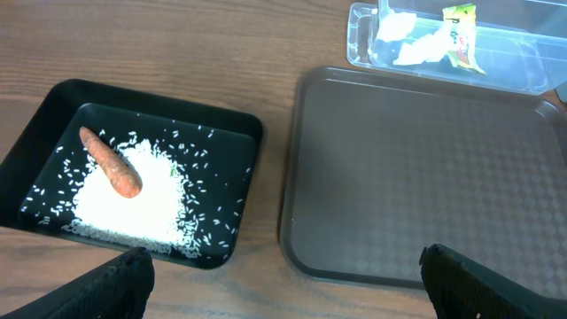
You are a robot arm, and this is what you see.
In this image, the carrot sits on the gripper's left.
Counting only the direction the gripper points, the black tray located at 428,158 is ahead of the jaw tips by 28.8 centimeters.
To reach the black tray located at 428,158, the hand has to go right.
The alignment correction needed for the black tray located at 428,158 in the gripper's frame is 19.7 centimeters right and 10.1 centimeters down.
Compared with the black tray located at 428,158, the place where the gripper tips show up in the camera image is lower.
